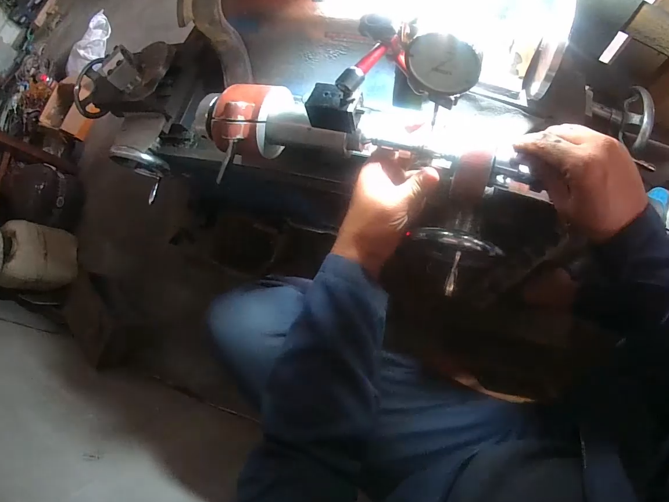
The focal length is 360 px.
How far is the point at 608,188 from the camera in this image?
0.206 meters

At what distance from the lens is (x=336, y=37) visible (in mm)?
425

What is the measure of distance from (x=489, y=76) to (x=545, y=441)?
46.3 cm

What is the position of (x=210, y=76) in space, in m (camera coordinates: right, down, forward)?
(-0.259, -0.337, 0.615)

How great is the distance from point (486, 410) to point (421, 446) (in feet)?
0.408

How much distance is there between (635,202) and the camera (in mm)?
206

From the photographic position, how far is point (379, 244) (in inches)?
13.61

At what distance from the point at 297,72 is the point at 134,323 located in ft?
3.459

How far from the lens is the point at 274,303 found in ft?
1.374

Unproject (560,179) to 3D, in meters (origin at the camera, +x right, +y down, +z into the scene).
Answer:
(0.174, -0.060, 0.238)

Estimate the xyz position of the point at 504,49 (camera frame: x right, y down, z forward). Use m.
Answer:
(0.194, -0.256, 0.356)

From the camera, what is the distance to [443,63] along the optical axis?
0.225 m

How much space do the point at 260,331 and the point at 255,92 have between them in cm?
25.5

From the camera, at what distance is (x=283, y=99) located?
371 millimetres

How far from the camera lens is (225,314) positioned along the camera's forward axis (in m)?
0.420

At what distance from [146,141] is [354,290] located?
19.35 inches

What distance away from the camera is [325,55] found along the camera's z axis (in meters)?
0.462
